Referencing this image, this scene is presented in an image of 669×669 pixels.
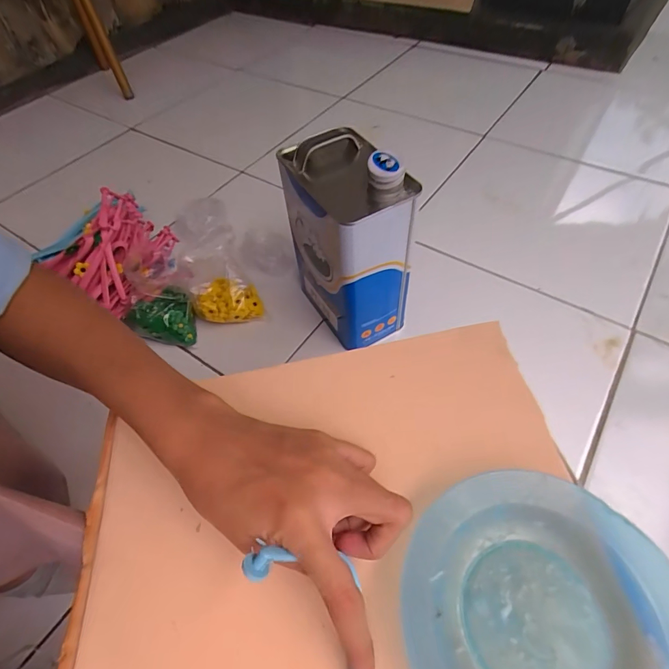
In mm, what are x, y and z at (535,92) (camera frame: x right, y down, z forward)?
(513, -619, 992)

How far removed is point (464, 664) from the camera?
18.2cm

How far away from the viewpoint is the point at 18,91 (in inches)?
38.88

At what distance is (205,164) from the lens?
2.904 feet

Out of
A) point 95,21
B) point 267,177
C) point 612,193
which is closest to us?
point 267,177

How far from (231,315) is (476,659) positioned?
0.497 metres

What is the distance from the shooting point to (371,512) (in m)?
0.191

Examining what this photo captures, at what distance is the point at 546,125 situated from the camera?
105.8 cm

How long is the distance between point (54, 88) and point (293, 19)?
0.714 m

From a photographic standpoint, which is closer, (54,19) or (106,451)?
(106,451)

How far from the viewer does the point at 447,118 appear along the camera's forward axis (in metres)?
1.110

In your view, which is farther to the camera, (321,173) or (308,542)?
(321,173)

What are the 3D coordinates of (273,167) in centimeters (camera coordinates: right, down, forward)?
(-12.2, -33.5, 78.0)

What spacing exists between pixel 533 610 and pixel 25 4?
1476 millimetres

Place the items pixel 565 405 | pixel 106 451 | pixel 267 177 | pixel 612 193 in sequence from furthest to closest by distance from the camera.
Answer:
pixel 612 193 → pixel 267 177 → pixel 565 405 → pixel 106 451

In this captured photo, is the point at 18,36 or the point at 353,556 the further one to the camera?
the point at 18,36

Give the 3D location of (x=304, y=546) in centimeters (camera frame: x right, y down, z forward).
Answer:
(-1.4, 9.6, 17.7)

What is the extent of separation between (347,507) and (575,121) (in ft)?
4.275

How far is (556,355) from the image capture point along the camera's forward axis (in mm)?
578

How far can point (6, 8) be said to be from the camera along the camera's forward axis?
922mm

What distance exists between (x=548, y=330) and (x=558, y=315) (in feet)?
0.090

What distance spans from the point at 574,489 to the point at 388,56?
1258 millimetres

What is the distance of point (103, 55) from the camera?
104.5 cm
